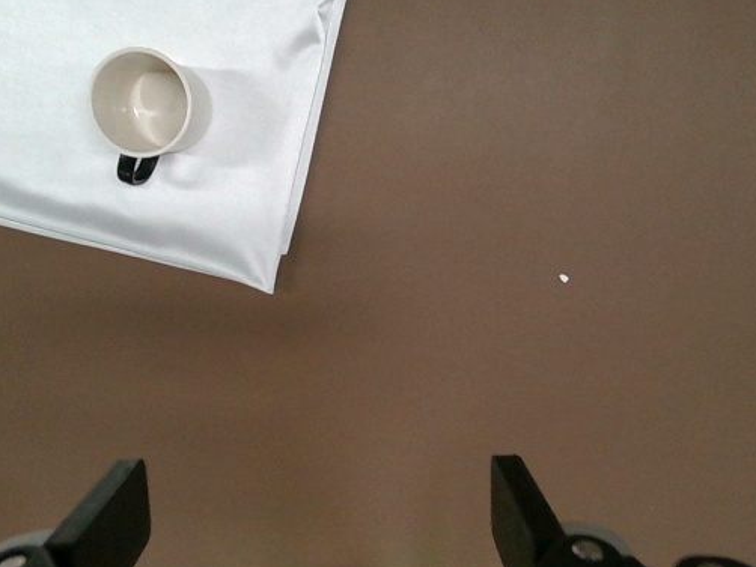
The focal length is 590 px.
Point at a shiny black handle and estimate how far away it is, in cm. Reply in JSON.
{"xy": [134, 172], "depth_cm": 56.2}
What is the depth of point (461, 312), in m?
0.628
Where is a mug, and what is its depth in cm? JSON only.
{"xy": [151, 101], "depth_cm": 59.4}
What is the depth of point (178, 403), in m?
0.653
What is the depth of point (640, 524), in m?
0.666
